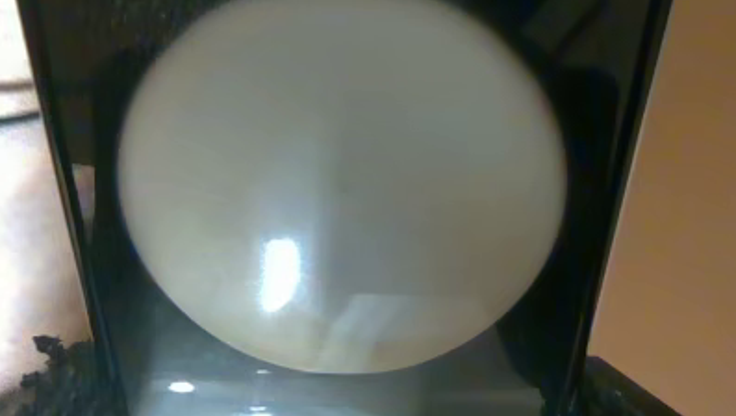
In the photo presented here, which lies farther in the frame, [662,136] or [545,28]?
[662,136]

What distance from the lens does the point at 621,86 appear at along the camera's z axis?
7.1 cm

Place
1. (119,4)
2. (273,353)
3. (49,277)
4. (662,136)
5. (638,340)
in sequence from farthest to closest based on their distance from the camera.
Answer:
(638,340) > (662,136) > (49,277) > (273,353) > (119,4)

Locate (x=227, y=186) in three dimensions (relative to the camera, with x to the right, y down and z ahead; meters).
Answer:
(-0.018, -0.003, 0.075)

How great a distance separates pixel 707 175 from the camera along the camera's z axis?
0.78 metres

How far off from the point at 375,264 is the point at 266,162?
2.0 centimetres

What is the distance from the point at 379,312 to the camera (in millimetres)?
84

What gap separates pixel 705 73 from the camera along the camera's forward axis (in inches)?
29.64

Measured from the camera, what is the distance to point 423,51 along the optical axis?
7.0 cm

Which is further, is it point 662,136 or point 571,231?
point 662,136

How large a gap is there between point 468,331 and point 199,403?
0.138ft

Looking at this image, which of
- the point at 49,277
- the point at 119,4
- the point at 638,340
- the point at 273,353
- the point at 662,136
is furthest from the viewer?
the point at 638,340

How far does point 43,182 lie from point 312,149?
0.876ft

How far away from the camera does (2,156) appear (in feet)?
0.85

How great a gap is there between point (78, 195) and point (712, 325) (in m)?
0.90

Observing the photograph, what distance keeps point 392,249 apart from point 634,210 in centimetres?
83.5

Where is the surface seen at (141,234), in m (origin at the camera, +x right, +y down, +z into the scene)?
(-0.029, 0.003, 0.078)

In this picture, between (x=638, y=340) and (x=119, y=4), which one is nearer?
(x=119, y=4)

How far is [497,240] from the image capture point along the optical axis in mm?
79

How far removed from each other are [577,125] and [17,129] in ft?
0.83

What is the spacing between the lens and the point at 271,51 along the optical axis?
70 millimetres

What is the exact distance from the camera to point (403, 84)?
7.1cm

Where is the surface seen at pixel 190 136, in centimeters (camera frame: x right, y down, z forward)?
(-2.2, -0.9, 7.3)
